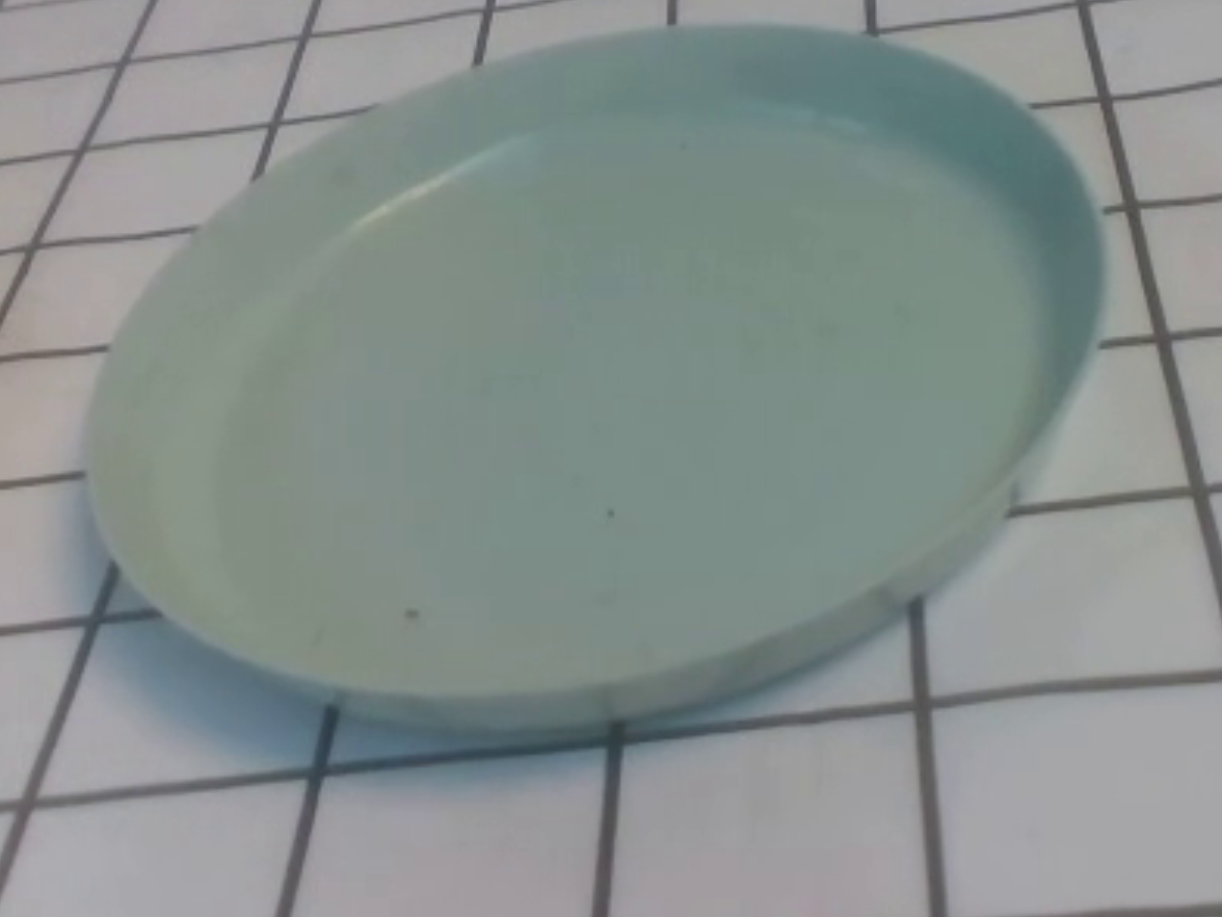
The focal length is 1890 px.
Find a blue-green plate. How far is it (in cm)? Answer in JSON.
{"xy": [578, 397], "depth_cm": 37.9}
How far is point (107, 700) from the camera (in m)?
0.343
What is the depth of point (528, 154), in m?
0.444
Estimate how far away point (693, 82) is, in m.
0.442
